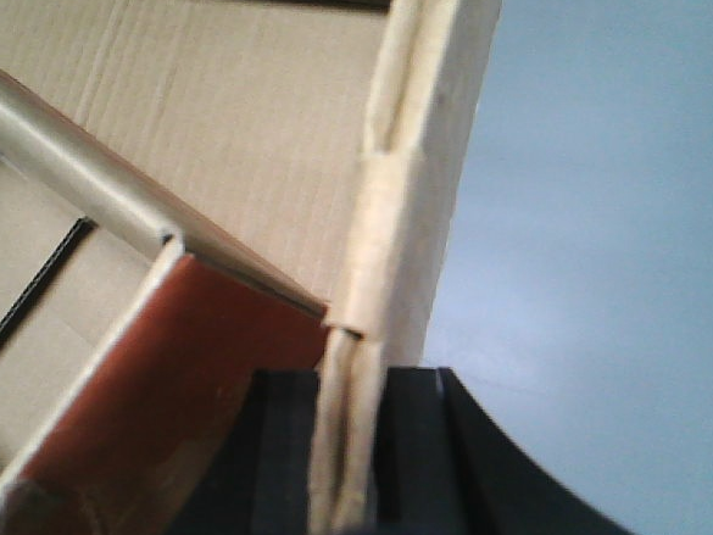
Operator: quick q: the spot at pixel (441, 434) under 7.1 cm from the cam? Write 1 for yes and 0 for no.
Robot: 0
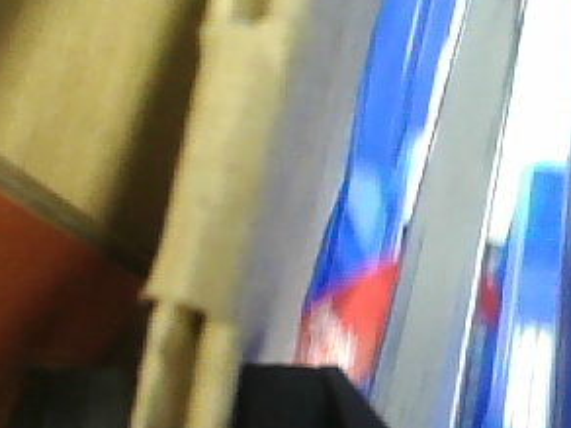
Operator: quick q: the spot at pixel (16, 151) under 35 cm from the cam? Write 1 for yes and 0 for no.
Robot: 1
